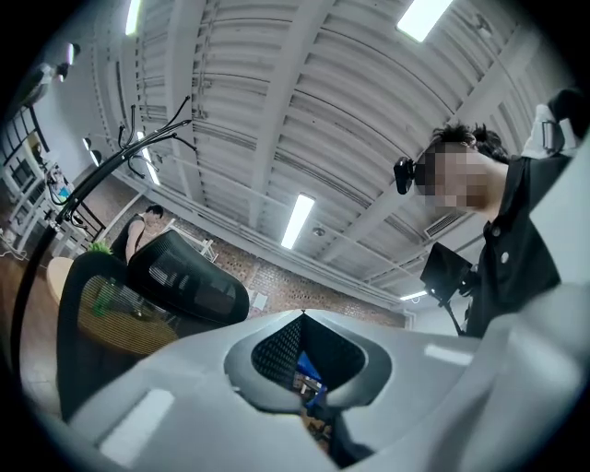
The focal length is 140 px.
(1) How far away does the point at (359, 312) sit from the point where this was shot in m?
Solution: Around 3.17 m.
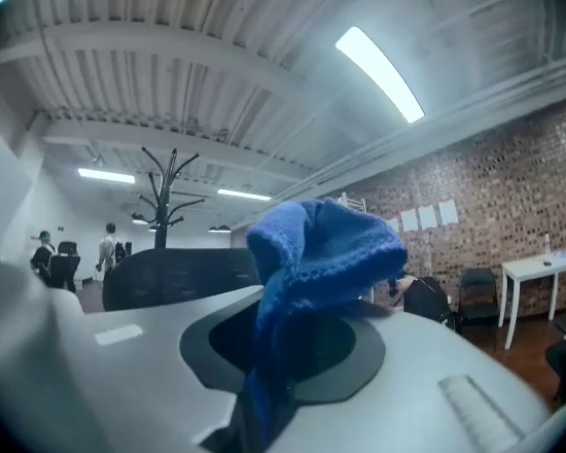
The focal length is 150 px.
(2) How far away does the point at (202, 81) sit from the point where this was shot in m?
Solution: Around 1.18 m.
